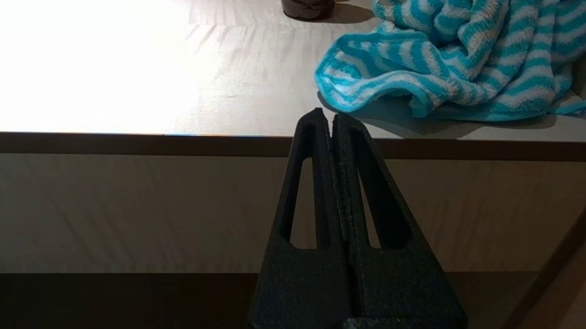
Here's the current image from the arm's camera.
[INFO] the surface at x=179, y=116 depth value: 30.5 cm
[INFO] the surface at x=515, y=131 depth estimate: 31.3 cm
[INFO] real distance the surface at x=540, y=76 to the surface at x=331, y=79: 16.4 cm
